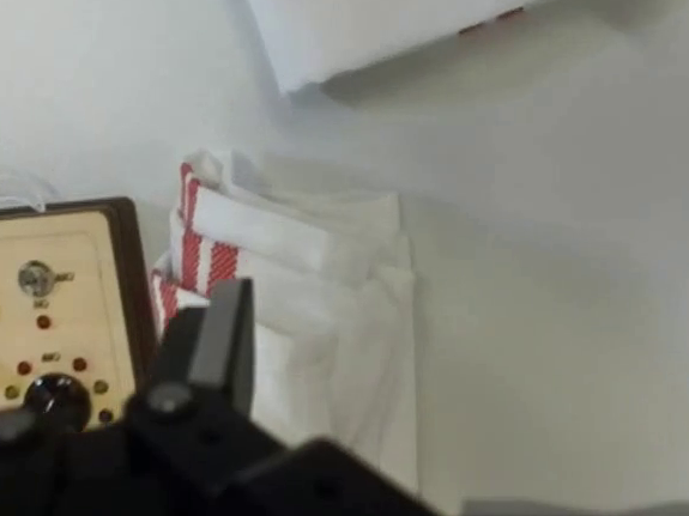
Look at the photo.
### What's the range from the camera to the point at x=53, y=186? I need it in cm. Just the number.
35.7

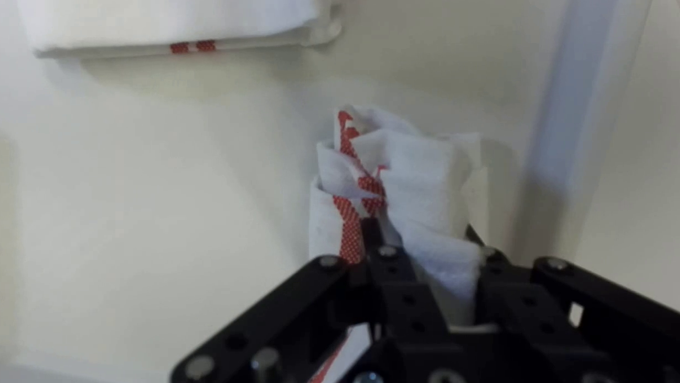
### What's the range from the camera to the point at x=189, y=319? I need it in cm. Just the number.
24.8

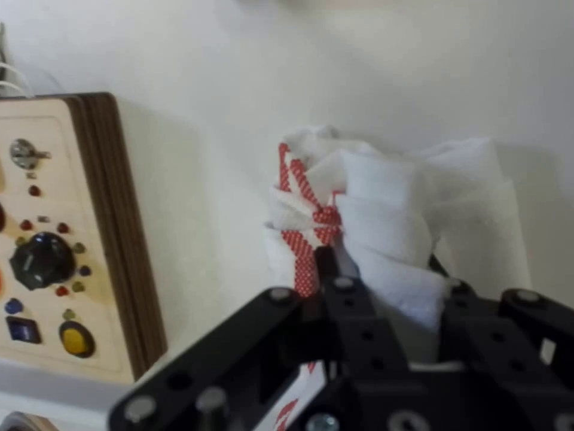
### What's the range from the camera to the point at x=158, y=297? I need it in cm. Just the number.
24.4

